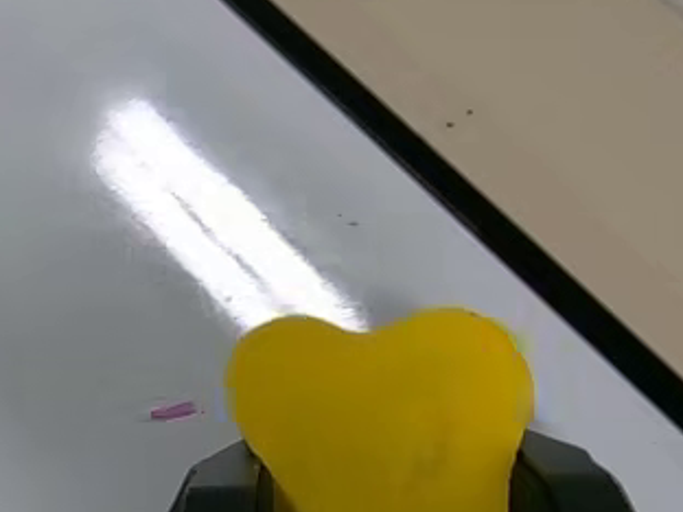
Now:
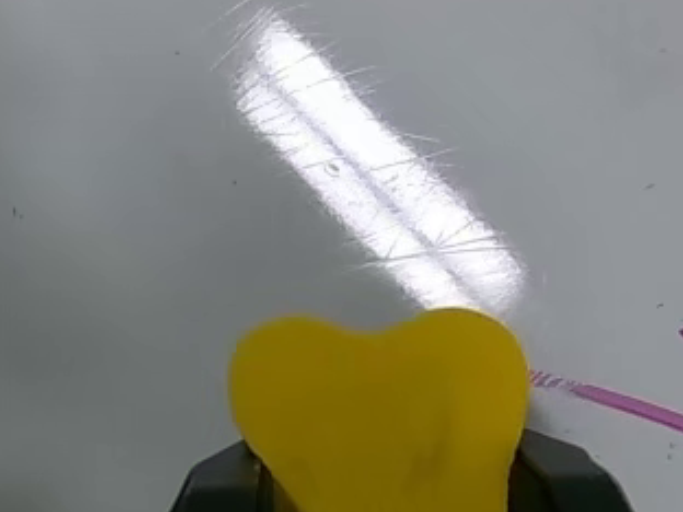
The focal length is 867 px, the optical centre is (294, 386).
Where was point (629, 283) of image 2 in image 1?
hidden
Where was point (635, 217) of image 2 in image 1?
hidden
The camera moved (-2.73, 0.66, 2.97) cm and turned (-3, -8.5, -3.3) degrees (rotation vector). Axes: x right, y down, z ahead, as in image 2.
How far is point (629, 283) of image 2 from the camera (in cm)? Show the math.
Same point in image 1: hidden, so can't triangulate
Depth ≈ 11.3 cm
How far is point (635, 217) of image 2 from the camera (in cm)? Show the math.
Same point in image 1: hidden, so can't triangulate
Depth ≈ 11.4 cm
